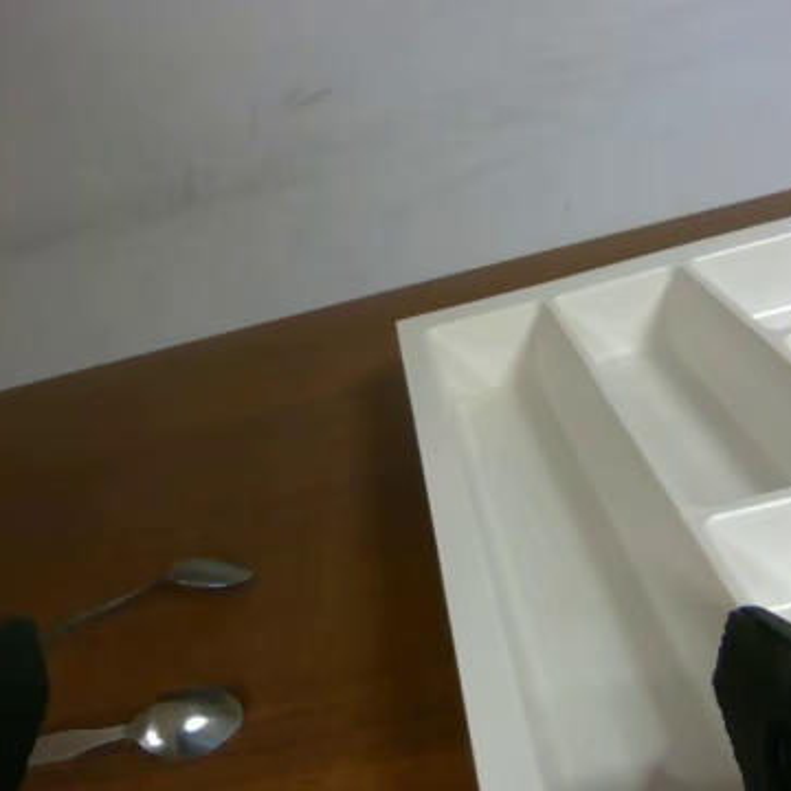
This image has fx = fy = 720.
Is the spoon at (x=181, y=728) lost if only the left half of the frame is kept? no
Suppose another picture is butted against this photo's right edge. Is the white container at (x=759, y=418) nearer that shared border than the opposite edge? yes
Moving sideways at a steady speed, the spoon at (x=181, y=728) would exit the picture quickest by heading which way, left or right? left
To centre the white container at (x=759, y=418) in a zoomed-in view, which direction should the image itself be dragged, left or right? left
